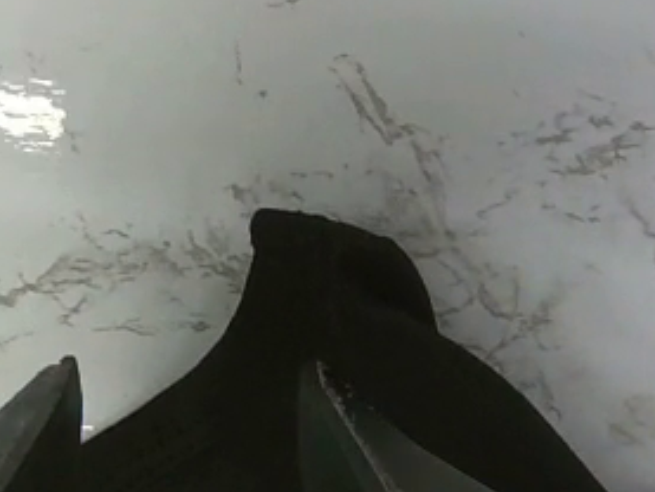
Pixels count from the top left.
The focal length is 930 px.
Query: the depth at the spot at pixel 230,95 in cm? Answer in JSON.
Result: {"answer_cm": 16.3}
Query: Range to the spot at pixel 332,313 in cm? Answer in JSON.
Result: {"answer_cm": 16.1}
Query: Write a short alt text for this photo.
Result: Gripper fingers over a piece of black fabric on a white marbled surface.
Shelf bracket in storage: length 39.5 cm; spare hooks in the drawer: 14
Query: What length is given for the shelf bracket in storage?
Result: 39.5 cm
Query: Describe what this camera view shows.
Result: A dark, soft-looking item that appears to be black fabric lies on a pale, glossy surface with brownish-grey marbled veins. The tips of two gripper fingers come in from the bottom of the view, and a bright reflection shines on the surface at the left.
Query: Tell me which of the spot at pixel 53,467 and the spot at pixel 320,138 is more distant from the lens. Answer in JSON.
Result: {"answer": "spot at pixel 320,138"}
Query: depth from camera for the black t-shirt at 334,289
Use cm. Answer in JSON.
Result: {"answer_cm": 16.0}
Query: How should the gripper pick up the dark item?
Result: Pinch a fold gently and lift slowly.
